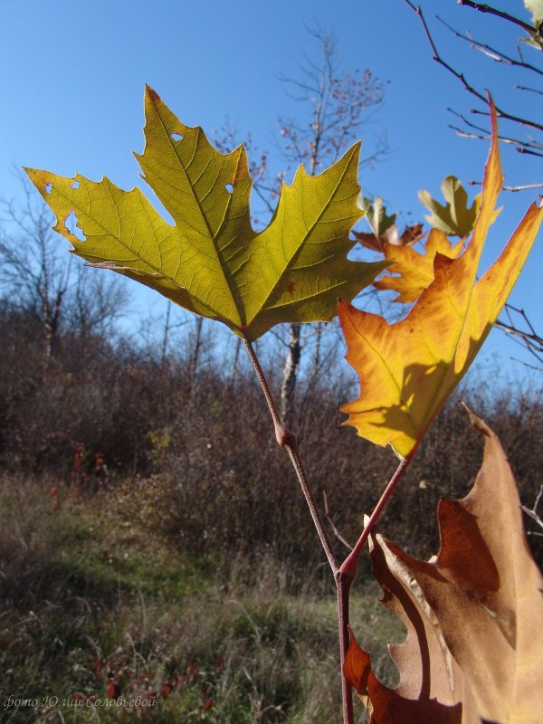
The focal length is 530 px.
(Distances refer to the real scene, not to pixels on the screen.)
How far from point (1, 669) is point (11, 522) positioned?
5.11ft

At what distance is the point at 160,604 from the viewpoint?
353cm

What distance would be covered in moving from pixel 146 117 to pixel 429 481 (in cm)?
546

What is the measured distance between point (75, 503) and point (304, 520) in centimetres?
222

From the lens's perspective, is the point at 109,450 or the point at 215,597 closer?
the point at 215,597

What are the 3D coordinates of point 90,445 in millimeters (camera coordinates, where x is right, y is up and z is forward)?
(-2265, -1050, 6648)

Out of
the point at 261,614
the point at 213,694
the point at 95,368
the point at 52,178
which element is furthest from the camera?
the point at 95,368

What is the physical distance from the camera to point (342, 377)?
7332mm

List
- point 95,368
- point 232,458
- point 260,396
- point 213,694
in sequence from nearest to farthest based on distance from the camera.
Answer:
point 213,694 < point 232,458 < point 260,396 < point 95,368

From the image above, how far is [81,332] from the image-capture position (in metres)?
11.5

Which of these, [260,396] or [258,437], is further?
[260,396]

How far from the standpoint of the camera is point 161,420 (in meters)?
6.82

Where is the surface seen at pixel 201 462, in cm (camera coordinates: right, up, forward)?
(-66, -96, 502)

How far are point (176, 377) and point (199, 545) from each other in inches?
172

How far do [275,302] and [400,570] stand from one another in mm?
158

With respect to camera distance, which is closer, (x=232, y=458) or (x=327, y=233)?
(x=327, y=233)

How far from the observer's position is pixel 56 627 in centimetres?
291

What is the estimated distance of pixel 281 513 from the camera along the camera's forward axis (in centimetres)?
470

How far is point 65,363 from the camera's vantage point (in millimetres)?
9211

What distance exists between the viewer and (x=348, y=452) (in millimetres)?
5508

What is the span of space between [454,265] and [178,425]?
5.89 metres

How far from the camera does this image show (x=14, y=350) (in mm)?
8812

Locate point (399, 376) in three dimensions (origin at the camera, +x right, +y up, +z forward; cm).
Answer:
(6, -1, 25)
